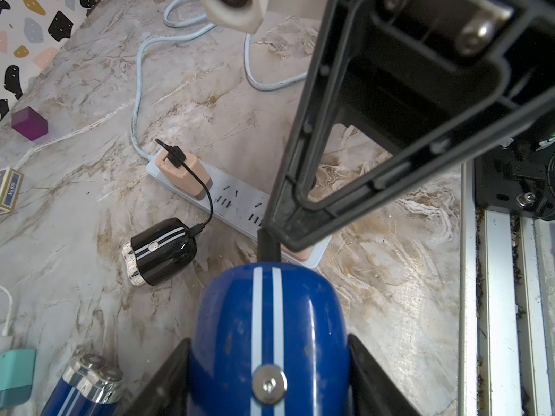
> Am I right that the spot at pixel 77,350 is closer to the camera than the blue shaver near 265,309, or not? Format: JSON
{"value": false}
> depth from camera for the spot at pixel 0,288
(Unit: millimetres) Roughly is fine. Format: JSON
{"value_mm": 262}
> What distance is the spot at pixel 210,232 from the camera at (millimetres)? Roughly is fine. Format: JSON
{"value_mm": 265}
> Which of the spot at pixel 492,238 or the spot at pixel 34,119 is the shorter distance from the camera? Format: JSON
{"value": "spot at pixel 492,238"}
> How far do you reckon the blue shaver near 265,309 is from the spot at pixel 34,119 (millimetres)? Roughly is fine. Format: JSON
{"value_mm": 491}
